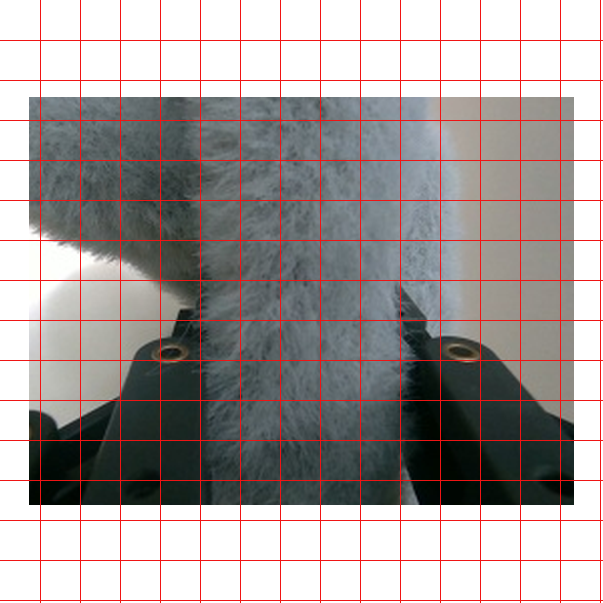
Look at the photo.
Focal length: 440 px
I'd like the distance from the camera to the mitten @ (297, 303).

Roughly 3 inches from the viewpoint.

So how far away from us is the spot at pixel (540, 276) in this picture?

Its depth is about 12 inches.

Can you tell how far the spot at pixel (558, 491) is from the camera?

Somewhere near 2 inches.

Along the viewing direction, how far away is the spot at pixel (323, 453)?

I'd estimate 3 inches.

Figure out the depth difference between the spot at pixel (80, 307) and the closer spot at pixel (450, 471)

My estimate is 4 inches.

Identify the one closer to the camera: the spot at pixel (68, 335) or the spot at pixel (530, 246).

The spot at pixel (68, 335) sits closer.

